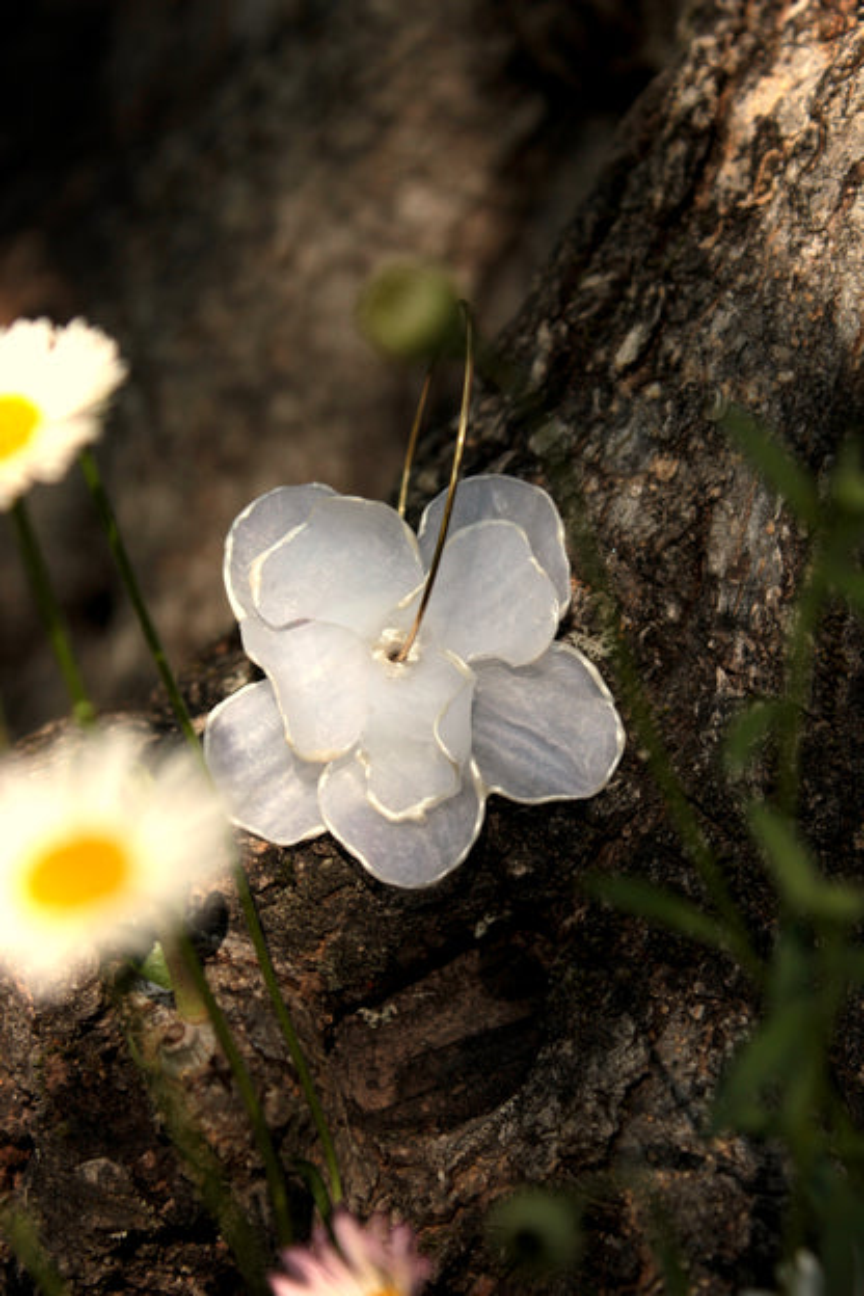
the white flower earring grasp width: 0.032 m
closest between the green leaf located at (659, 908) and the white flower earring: the green leaf
